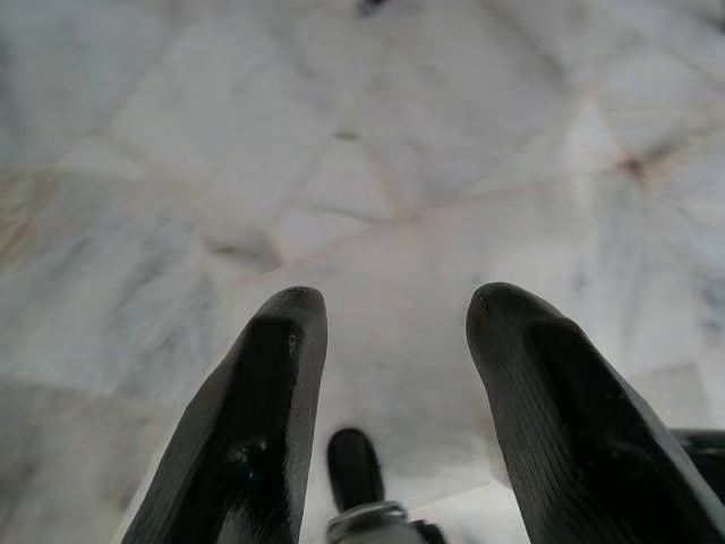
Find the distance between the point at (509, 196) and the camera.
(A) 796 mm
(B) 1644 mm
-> A
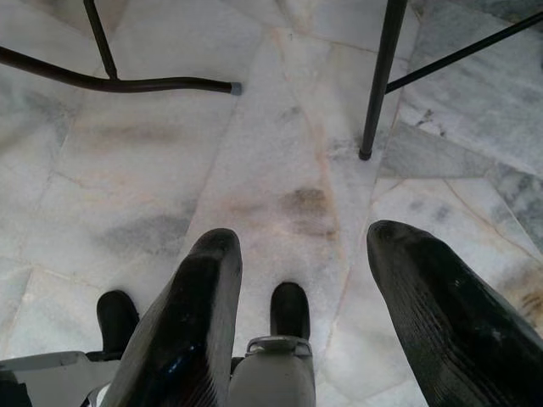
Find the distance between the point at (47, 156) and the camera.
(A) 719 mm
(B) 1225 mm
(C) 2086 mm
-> A
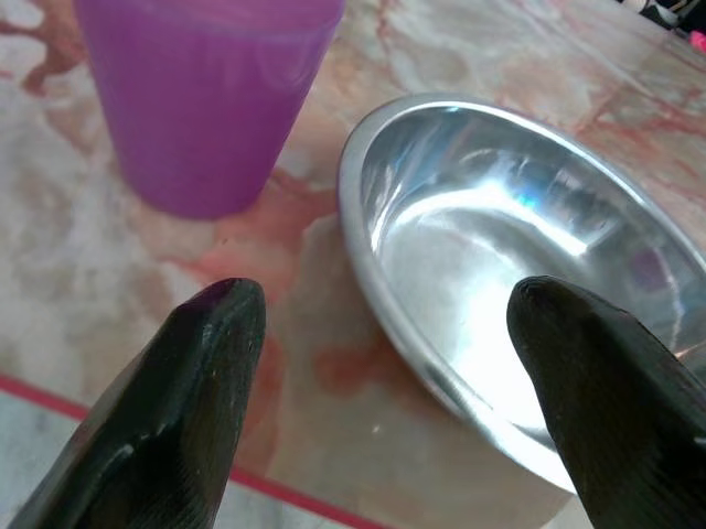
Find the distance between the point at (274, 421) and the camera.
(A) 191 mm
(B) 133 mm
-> B
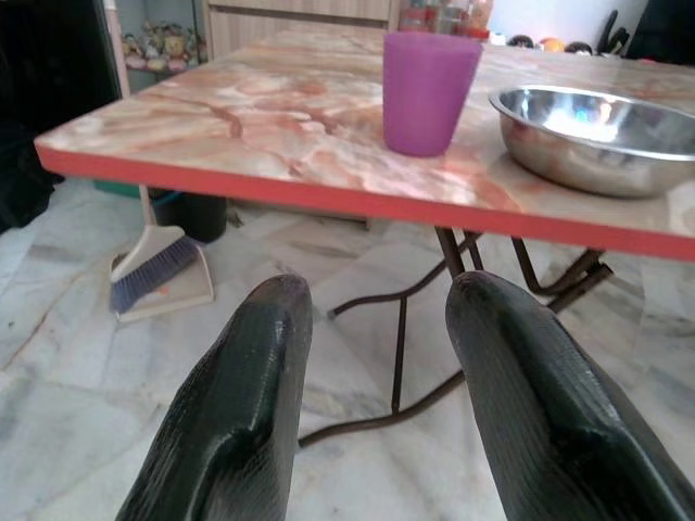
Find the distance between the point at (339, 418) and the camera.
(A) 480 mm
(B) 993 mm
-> B
